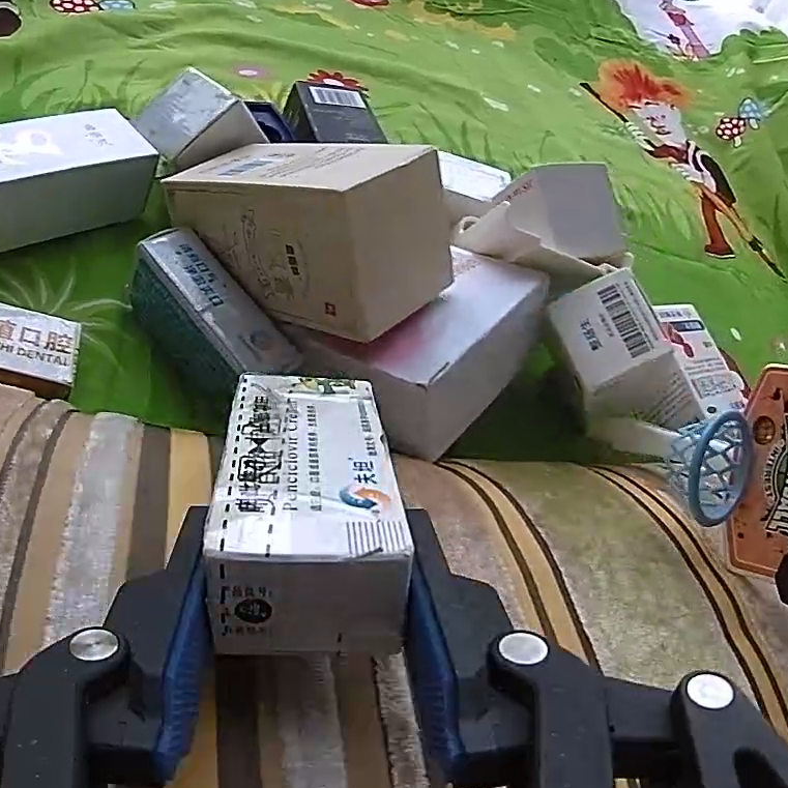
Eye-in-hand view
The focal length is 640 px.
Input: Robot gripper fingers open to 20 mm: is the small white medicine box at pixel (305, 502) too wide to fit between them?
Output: yes
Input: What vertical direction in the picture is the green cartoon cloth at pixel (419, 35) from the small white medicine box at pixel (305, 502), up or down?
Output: up
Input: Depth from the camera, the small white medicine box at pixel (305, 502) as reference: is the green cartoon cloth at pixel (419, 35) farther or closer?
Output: farther
